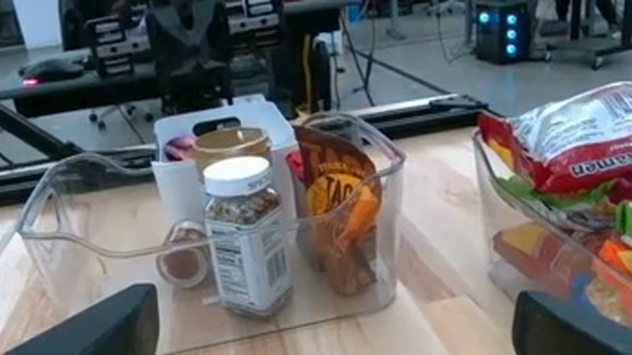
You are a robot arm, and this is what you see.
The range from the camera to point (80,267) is 0.35 m.
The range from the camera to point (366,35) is 5.33 m.
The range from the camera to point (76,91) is 1.19 m.
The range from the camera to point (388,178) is 0.38 m.
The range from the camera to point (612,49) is 4.67 m.
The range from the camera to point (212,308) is 0.40 m.
